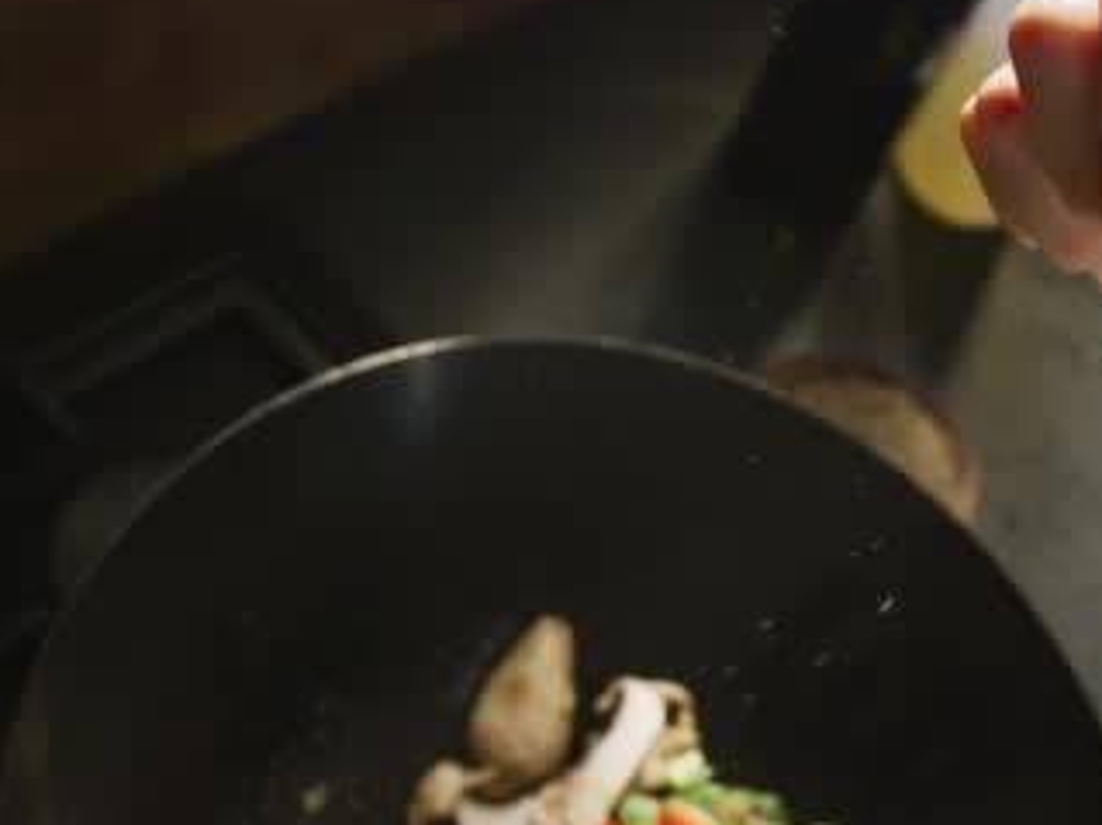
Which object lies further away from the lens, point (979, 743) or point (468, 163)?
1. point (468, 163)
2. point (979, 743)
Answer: 1.
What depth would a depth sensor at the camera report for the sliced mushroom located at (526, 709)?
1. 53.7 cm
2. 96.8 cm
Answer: 1.
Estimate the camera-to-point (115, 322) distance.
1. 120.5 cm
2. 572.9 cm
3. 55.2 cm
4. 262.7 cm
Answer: 3.
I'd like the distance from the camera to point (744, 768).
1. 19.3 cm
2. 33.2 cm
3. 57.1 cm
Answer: 3.
